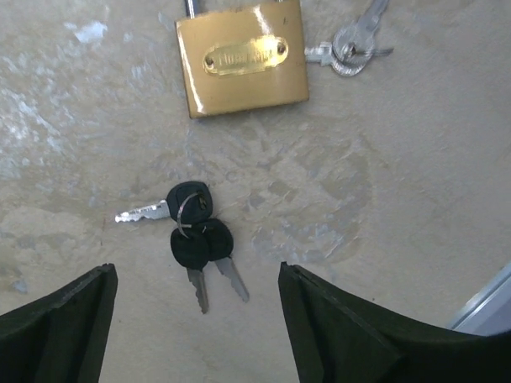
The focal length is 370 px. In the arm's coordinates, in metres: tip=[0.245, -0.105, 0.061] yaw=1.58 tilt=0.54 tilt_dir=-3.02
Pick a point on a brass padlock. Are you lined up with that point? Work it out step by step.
Brass padlock: at (242, 44)
Going straight down, the gripper lands at: (203, 237)
Gap right in the image ≈ 0.018 m
Gap up in the image ≈ 0.094 m
Image right, in the arm's axes = (cos(yaw), sin(yaw)) = (cos(1.58), sin(1.58)) = (-0.009, 1.000)
Image up, in the arm's axes = (-sin(yaw), cos(yaw)) = (-1.000, -0.009)
Move = gap right × image right + gap up × image up = 0.018 × (-0.009, 1.000) + 0.094 × (-1.000, -0.009) = (-0.094, 0.017) m
Target = tip + move = (0.245, -0.105) + (-0.094, 0.017) = (0.151, -0.088) m
Length of the move = √((-0.094)² + 0.017²) = 0.096 m
Lined up (within 0.02 m)? 0.096 ≥ 0.02, so no
